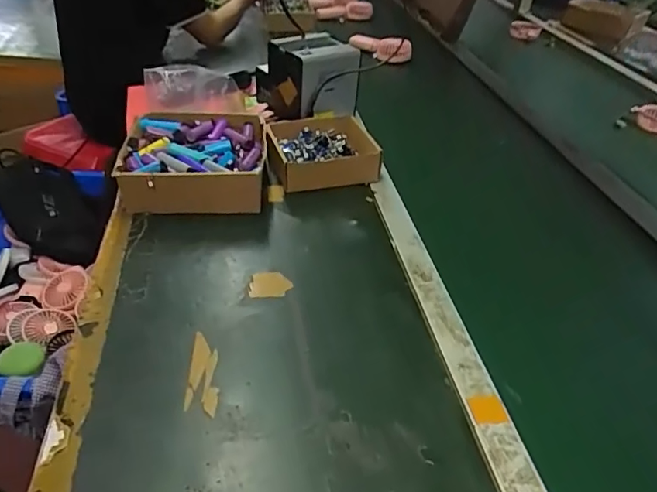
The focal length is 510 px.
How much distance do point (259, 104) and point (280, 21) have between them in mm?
591

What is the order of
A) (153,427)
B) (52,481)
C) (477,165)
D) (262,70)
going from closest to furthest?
(52,481) < (153,427) < (262,70) < (477,165)

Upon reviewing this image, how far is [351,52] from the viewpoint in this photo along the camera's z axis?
0.896 meters

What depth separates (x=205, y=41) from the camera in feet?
4.400

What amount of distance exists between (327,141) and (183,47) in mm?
657

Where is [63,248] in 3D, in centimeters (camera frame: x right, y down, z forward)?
(-53.9, 0.5, 100.6)

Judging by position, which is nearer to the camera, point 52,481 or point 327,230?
point 52,481

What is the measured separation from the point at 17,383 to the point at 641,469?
942 mm

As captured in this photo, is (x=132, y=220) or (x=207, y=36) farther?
(x=207, y=36)

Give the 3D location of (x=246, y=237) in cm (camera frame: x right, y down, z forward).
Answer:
(-11.5, -1.2, 71.2)

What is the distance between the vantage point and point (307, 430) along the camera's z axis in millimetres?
488

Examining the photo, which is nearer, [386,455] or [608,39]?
[386,455]

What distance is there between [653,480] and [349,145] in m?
0.697

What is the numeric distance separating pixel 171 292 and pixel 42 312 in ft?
1.342

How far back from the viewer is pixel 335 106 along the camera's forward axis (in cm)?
95.1

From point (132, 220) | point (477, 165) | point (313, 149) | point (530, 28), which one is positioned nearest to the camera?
point (132, 220)

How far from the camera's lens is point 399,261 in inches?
26.83

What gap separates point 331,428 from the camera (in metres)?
0.490

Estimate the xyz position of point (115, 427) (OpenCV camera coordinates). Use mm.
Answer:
(-201, 171, 470)

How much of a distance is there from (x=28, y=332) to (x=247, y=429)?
56.8 centimetres

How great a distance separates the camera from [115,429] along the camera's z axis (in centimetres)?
46.8

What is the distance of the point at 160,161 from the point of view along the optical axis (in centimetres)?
71.1

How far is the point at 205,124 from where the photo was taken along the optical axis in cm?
83.5
